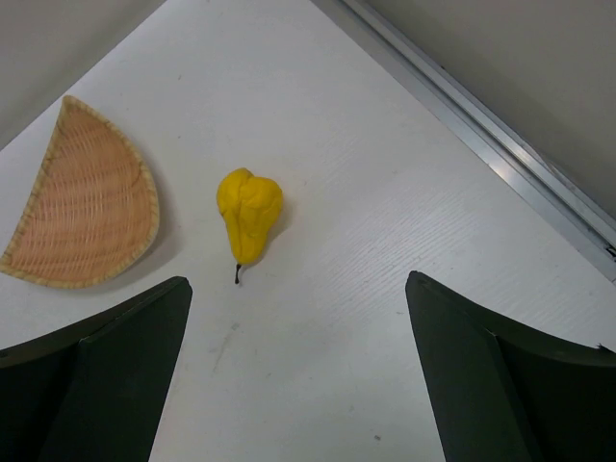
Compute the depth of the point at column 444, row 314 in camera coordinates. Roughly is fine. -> 0.11 metres
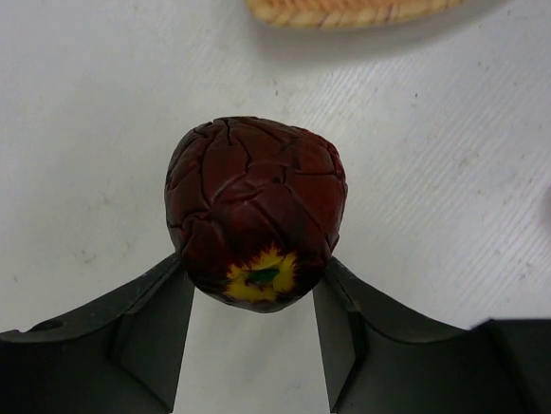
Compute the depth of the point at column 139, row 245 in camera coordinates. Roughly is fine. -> 0.24 metres
